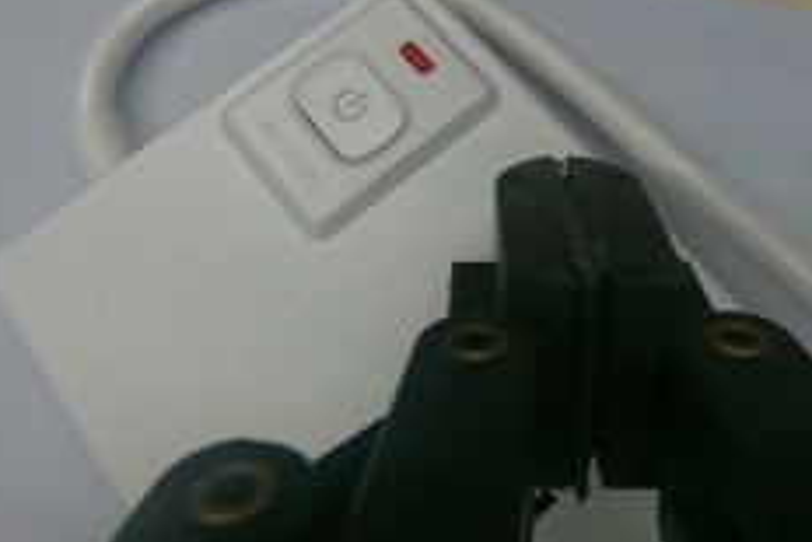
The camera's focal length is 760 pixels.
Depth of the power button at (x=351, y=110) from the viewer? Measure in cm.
Depth: 12.2 centimeters.
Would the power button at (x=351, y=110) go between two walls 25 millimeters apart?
yes
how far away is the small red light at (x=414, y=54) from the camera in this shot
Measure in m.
Looks like 0.126 meters.
